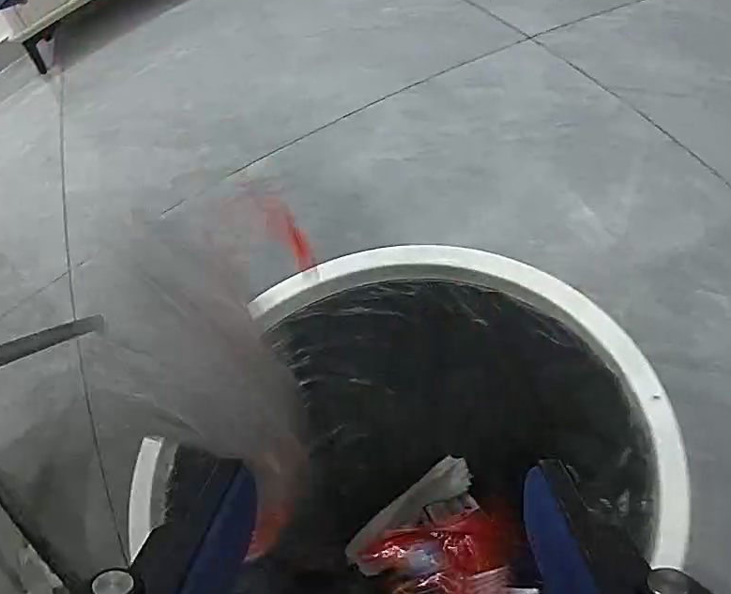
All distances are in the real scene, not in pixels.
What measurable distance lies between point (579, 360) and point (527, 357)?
0.114 ft

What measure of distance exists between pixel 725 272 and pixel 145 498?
1.921ft

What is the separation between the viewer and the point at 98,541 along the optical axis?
0.526 m

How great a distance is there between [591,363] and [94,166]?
0.930 m

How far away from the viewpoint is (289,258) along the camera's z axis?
2.246 ft

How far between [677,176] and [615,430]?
500 mm

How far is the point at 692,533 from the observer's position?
0.407 m

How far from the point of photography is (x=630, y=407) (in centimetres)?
23.6

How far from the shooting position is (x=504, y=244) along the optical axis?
624 mm

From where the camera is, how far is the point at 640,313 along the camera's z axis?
538 mm

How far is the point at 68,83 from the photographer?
1.196 m

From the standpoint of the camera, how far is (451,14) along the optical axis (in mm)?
944

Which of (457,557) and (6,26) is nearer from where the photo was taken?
(457,557)

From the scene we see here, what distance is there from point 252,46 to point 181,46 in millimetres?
210

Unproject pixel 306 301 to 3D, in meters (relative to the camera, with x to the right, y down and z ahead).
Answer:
(-0.031, 0.002, 0.304)

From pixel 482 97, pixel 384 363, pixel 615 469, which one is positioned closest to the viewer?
pixel 615 469

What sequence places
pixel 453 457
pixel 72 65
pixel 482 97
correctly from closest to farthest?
pixel 453 457 → pixel 482 97 → pixel 72 65

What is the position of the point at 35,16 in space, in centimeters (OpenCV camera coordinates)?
(-84.9, -72.5, 117.8)

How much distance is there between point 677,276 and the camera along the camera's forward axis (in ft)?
1.808

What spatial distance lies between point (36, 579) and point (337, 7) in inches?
42.47

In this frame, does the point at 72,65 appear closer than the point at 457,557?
No

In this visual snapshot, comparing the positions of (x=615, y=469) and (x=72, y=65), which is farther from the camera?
(x=72, y=65)

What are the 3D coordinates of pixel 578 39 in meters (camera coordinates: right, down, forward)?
(0.340, -0.422, 0.828)
